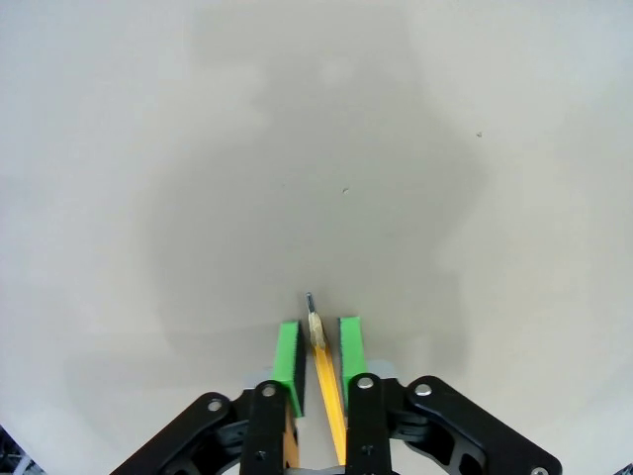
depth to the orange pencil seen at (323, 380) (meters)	0.161
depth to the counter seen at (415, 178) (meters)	0.131
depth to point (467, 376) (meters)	0.172
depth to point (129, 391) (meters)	0.176
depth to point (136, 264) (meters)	0.144
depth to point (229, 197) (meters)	0.134
